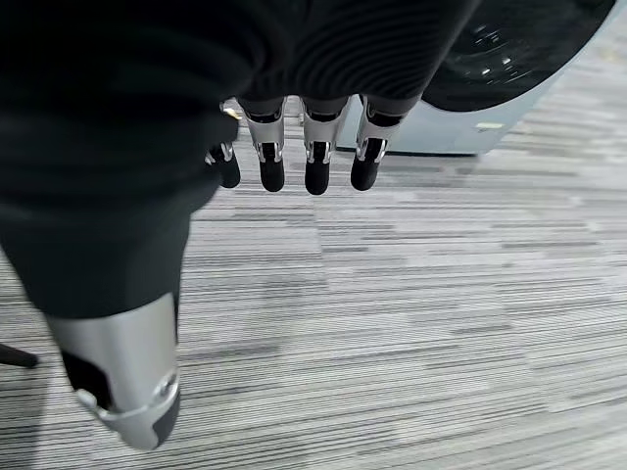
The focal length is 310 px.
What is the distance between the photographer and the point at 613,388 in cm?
73.1

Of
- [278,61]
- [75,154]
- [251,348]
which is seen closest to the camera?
[75,154]

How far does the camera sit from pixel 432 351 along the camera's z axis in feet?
2.26

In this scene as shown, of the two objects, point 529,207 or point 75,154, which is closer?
point 75,154

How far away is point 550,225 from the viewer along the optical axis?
3.119ft

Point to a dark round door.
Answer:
[529, 49]

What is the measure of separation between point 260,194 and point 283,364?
0.41 metres

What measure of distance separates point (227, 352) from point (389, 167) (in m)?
0.69

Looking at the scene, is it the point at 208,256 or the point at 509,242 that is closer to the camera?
the point at 208,256

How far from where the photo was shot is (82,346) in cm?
6.1

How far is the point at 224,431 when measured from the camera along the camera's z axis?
544 millimetres

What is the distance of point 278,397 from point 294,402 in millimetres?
32

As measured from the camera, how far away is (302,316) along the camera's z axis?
2.185ft

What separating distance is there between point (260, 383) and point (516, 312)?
0.66 meters

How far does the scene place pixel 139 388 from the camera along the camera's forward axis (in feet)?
0.22

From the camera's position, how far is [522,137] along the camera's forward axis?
114.4 centimetres

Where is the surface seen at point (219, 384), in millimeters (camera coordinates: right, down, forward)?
(-146, 251, 576)

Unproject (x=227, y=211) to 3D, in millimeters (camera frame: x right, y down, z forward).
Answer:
(-170, -91, 743)
